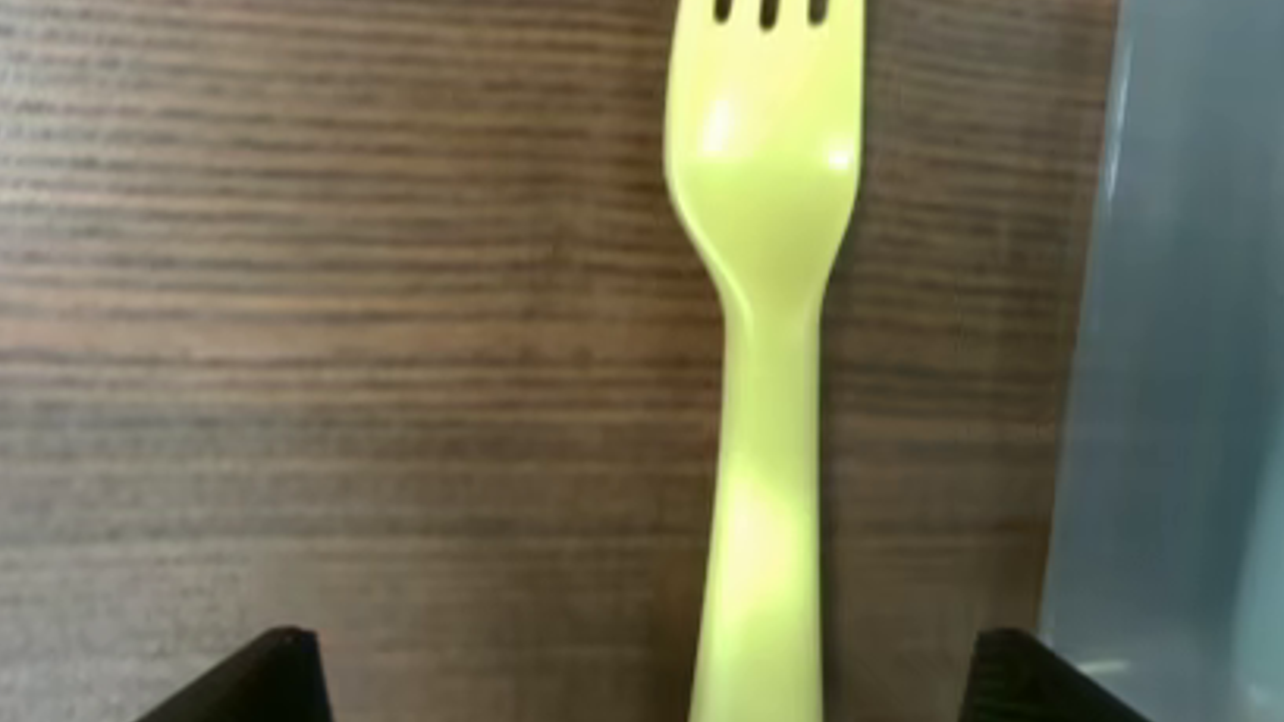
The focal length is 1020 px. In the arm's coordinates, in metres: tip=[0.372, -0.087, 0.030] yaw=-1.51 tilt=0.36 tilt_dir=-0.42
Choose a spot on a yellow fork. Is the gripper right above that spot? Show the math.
Yellow fork: at (761, 80)
Spot straight below the gripper: (592, 520)
Gap right in the picture: about 0.022 m
Gap up in the picture: about 0.059 m
Picture right, in the arm's axes = (cos(yaw), sin(yaw)) = (cos(-1.51), sin(-1.51)) = (0.061, -0.998)
Picture up, in the arm's axes = (-sin(yaw), cos(yaw)) = (0.998, 0.061)
Move = gap right * picture right + gap up * picture up = 0.022 * (0.061, -0.998) + 0.059 * (0.998, 0.061) = (0.060, -0.018) m
New position = tip + move = (0.372, -0.087) + (0.060, -0.018) = (0.432, -0.105) m
Distance to move = sqrt(0.060^2 + (-0.018)^2) = 0.063 m
Lined up (within 0.02 m)? 0.063 >= 0.02, so no
